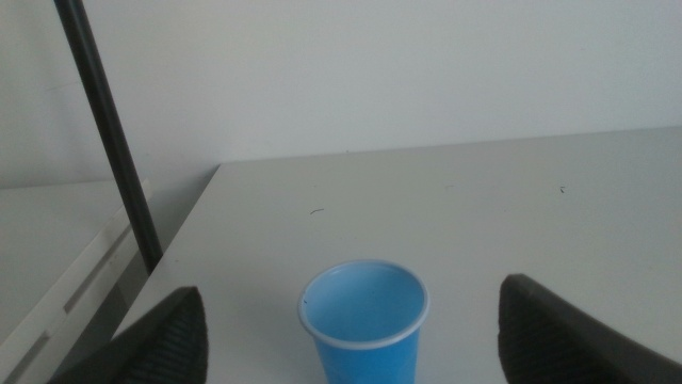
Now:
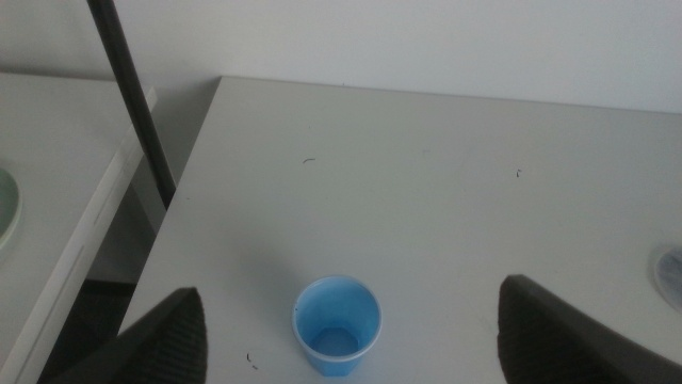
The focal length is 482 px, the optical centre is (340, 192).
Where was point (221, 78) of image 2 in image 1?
[219, 166]
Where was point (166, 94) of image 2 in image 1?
[163, 194]
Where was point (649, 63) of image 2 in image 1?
[661, 72]
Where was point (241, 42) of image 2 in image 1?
[236, 120]
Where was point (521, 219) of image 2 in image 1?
[578, 228]
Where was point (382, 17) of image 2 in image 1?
[374, 69]
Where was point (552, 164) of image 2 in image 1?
[594, 181]
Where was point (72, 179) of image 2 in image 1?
[46, 259]
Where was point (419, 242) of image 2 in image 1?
[459, 263]
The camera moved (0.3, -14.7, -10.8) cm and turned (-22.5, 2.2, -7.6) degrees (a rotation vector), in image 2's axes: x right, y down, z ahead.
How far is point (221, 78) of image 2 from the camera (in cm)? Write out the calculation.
Same point in image 1: (219, 166)
Lens distortion: small
Without the rotation = (219, 166) rotated by (22.5, -2.2, 7.6) degrees = (203, -60)
Shift in y = -60 − 78 = -138 px
Pixels from centre = -60 − 192 = -252 px
Depth = (focal length × move down − pixels from centre × move ahead) ÷ shift = (482 × (-14.7) − (-252) × (-10.8)) ÷ (-138) = (-7085.4 − 2721.6) ÷ (-138) = -9807 ÷ (-138) = 71.1 cm
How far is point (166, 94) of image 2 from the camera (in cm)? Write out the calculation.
Same point in image 1: (163, 194)
Lens distortion: small
Without the rotation = (163, 194) rotated by (22.5, -2.2, 7.6) degrees = (139, -35)
Shift in y = -35 − 94 = -129 px
Pixels from centre = -35 − 192 = -227 px
Depth = (focal length × move down − pixels from centre × move ahead) ÷ shift = (482 × (-14.7) − (-227) × (-10.8)) ÷ (-129) = (-7085.4 − 2451.6) ÷ (-129) = -9537 ÷ (-129) = 73.9 cm
